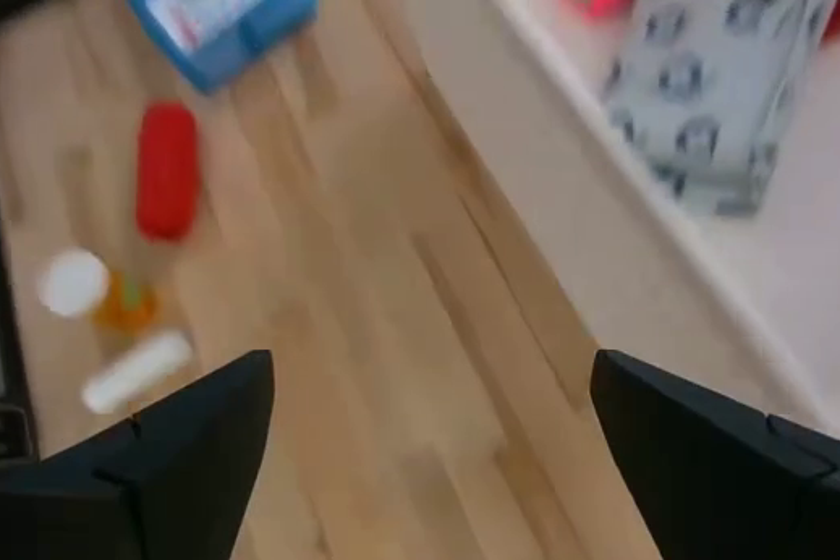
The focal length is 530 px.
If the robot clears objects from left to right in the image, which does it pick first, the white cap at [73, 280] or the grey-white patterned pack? the white cap
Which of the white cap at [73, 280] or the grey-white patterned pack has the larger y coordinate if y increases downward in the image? the white cap
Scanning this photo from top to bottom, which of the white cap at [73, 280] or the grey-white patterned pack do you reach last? the white cap
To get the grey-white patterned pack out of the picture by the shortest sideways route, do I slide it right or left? right
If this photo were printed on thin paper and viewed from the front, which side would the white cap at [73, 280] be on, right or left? left
